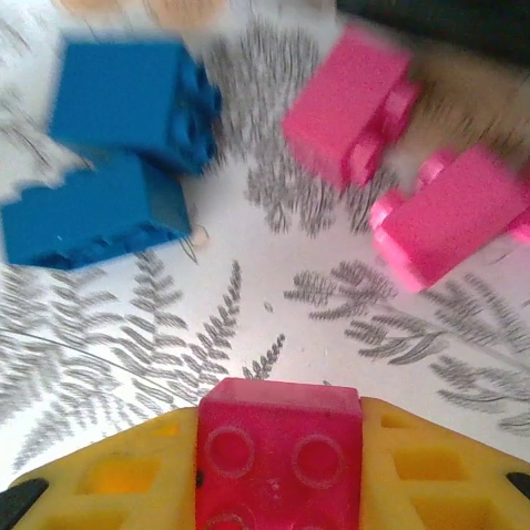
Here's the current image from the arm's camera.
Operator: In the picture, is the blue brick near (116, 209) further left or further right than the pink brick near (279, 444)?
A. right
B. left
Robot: B.
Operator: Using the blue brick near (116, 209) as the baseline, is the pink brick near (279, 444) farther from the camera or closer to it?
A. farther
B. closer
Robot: B.
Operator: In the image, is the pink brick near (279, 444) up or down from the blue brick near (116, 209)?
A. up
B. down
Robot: B.
